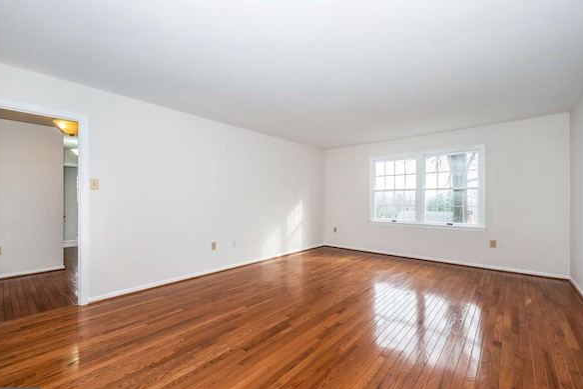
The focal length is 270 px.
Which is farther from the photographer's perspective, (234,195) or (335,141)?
(335,141)

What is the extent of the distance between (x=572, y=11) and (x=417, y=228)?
402 cm

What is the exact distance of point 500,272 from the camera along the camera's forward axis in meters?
4.41

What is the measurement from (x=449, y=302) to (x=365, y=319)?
46.7 inches

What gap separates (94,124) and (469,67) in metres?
4.07

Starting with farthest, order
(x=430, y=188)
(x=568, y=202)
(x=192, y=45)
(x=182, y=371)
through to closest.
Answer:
(x=430, y=188)
(x=568, y=202)
(x=192, y=45)
(x=182, y=371)

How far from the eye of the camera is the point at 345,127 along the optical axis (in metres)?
4.80

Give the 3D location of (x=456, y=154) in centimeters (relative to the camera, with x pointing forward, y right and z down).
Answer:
(499, 301, -73)

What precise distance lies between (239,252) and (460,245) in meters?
3.95

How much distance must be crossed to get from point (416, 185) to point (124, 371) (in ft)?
17.2

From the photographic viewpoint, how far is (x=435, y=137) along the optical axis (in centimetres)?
518

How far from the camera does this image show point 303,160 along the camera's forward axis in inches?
247

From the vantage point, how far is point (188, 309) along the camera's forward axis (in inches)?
116

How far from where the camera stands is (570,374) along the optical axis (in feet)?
6.00

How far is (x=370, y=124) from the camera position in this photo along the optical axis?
15.1 feet

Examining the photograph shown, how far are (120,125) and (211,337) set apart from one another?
2742 millimetres

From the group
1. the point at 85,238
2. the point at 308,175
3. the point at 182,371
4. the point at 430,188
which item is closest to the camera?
the point at 182,371

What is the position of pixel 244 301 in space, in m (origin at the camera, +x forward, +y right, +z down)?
(3.17, -0.55, 1.24)

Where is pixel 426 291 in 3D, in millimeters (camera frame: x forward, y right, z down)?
(3506, 1741, 1249)

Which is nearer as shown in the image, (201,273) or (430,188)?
(201,273)

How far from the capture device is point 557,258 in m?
4.07

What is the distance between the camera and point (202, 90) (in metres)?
3.20
